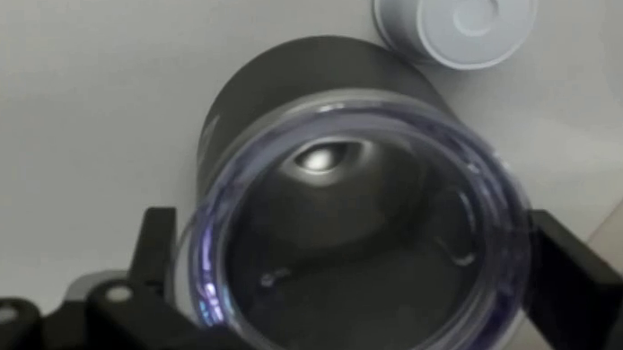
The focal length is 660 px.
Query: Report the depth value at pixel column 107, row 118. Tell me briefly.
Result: Looks like 10.3 inches.
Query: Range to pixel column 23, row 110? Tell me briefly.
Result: 10.2 inches from the camera.
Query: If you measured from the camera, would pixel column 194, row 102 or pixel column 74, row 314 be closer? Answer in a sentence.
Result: Pixel column 74, row 314 is closest.
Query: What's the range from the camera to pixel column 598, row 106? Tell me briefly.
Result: Somewhere near 11.0 inches.
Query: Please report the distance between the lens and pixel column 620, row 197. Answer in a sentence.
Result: That's 11.5 inches.
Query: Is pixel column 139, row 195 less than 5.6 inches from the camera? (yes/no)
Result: no
